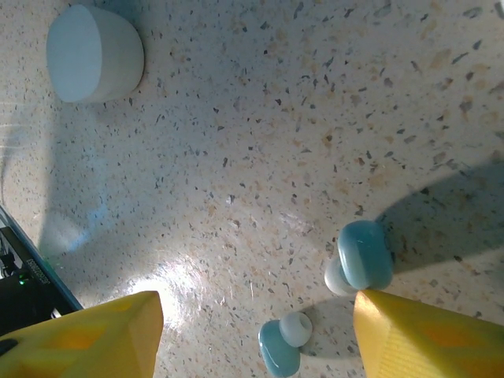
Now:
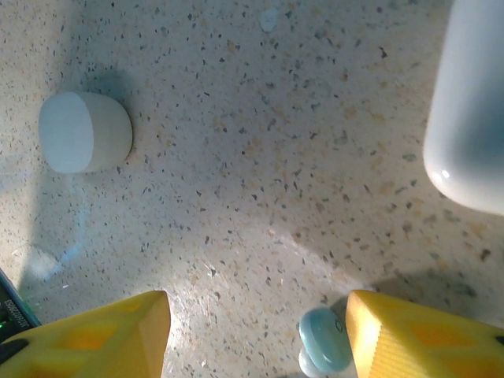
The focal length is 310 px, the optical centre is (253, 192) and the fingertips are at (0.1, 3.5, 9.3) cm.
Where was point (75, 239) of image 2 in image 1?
[89, 186]
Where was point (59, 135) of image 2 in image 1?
[67, 58]
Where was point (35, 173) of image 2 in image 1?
[48, 123]
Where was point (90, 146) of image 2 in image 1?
[98, 67]
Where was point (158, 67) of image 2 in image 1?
out of view
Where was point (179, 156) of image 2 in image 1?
[194, 71]
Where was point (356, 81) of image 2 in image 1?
out of view
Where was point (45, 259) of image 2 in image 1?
[62, 213]
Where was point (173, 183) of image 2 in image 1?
[188, 104]
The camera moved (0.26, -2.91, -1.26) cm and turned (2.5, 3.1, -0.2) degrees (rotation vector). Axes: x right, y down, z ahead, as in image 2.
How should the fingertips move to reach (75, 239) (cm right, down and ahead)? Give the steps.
Same point in image 1: (89, 186)
Lens distortion: small
With the camera's turn undone = (89, 186) rotated by (-2.5, -3.1, 0.2) degrees = (67, 199)
Disparity in y = 199 − 239 = -40 px
Pixels from centre = 199 − 192 = 7 px
Depth = (focal length × move down − pixels from centre × move ahead) ÷ disparity = (310 × (-2.91) − 7 × (-1.26)) ÷ (-40) = (-902.1 − (-8.82)) ÷ (-40) = -893.28 ÷ (-40) = 22.3 cm
Right of the camera ≈ -13.0 cm
Down from the camera ≈ 3.5 cm
From the fingertips = (right, down, depth) − fingertips = (-13.0, 3.5, 22.3) − (0.1, 3.5, 9.3) = (-13.1, 0.0, 13.0) cm
Would the fingertips close on that exact spot? no
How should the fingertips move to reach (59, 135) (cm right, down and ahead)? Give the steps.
Same point in image 1: (67, 58)
Lens distortion: small
With the camera's turn undone = (67, 58) rotated by (-2.5, -3.1, 0.2) degrees = (48, 69)
Disparity in y = 69 − 135 = -66 px
Pixels from centre = 69 − 192 = -123 px
Depth = (focal length × move down − pixels from centre × move ahead) ÷ disparity = (310 × (-2.91) − (-123) × (-1.26)) ÷ (-66) = (-902.1 − 154.98) ÷ (-66) = -1057.08 ÷ (-66) = 16.0 cm
Right of the camera = (x − centre x) × depth ÷ focal length = (59 − 253) × 16.0 ÷ 310 = -10.0 cm
Down from the camera = (y − centre y) × depth ÷ focal length = (135 − 192) × 16.0 ÷ 310 = -2.9 cm
From the fingertips = (right, down, depth) − fingertips = (-10.0, -2.9, 16.0) − (0.1, 3.5, 9.3) = (-10.1, -6.4, 6.7) cm
Would the fingertips close on that exact spot? no
